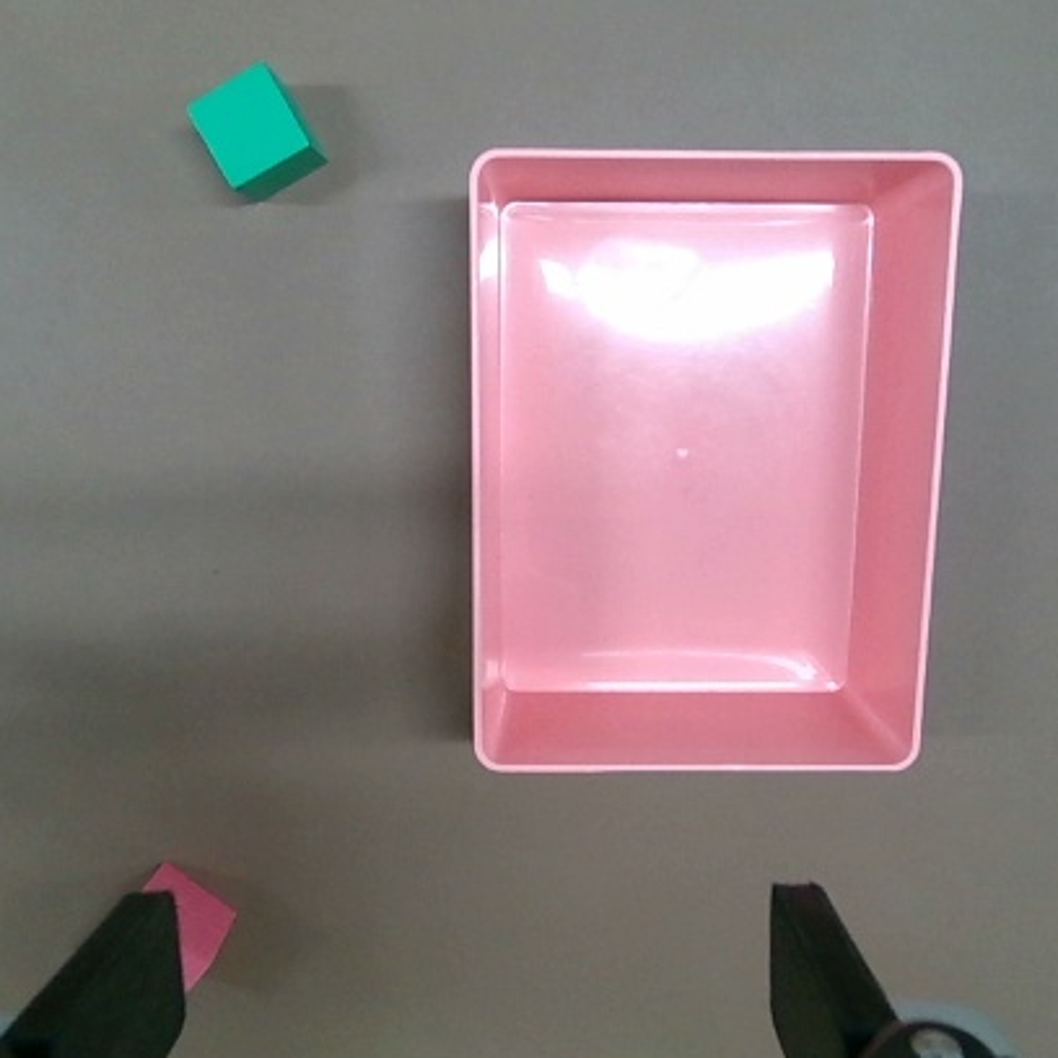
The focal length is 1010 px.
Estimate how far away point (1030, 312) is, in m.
0.593
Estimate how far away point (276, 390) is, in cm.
60.3
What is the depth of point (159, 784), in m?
0.652
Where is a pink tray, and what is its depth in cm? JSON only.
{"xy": [711, 330], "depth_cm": 59.5}
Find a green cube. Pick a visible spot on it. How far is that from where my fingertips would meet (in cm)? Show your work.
Where the fingertips would meet: pixel (476, 901), depth ~ 16.4 cm
Green cube: pixel (252, 128), depth ~ 53.1 cm
Forward = object depth - fingertip depth = 53.1 - 16.4 = 36.7 cm
Right of the fingertips ~ -14.3 cm
Down from the fingertips ~ -27.7 cm
Straight-line distance = sqrt(forward**2 + right**2 + down**2) = sqrt(36.7**2 + (-14.3)**2 + (-27.7)**2) = 48.2 cm
